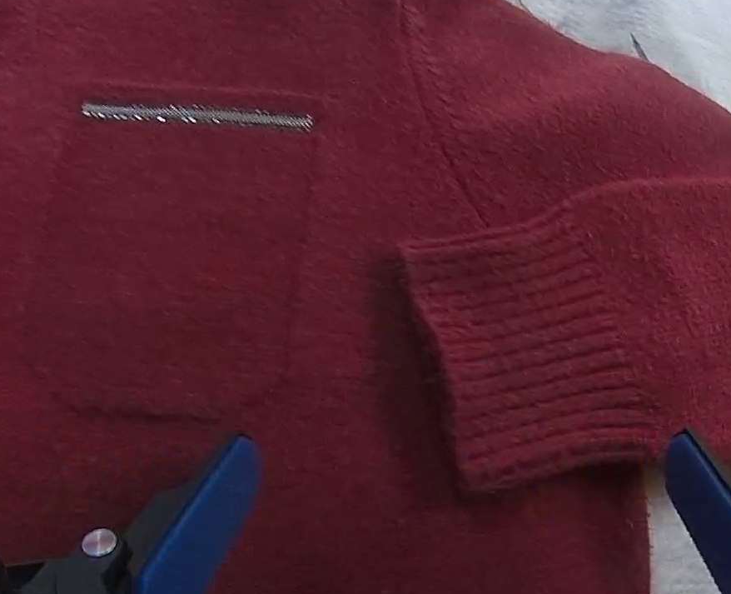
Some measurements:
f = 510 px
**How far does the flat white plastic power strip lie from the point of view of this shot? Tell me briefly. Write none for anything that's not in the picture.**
none

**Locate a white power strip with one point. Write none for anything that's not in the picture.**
none

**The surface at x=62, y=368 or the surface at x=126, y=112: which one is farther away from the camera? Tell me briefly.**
The surface at x=126, y=112, it's more distant.

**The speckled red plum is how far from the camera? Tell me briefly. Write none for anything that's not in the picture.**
none

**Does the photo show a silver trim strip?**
Yes

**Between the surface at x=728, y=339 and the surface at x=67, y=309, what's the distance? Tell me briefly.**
My estimate is 23 cm.

